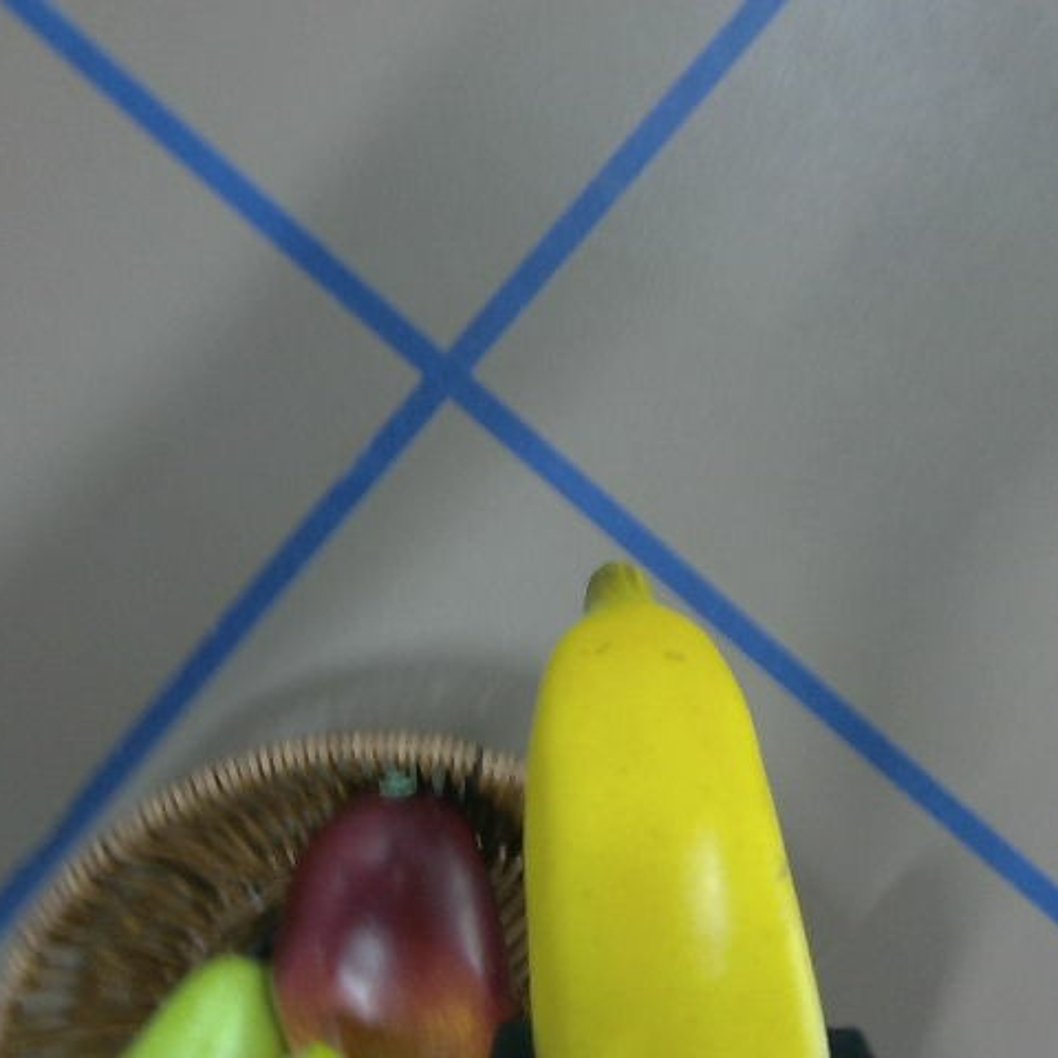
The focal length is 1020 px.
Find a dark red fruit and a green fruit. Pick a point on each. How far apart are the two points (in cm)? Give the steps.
Dark red fruit: pixel (393, 957), depth: about 27.6 cm
Green fruit: pixel (217, 1015), depth: about 28.7 cm
Offset in the image plane: about 5.6 cm
Depth offset = 28.7 - 27.6 = 1.1 cm
Distance = sqrt(offset in the image plane^2 + depth offset^2) = sqrt(5.6^2 + 1.1^2) = 5.7 cm
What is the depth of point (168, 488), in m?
0.32
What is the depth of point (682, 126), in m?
0.32
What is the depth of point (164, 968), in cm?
31.2
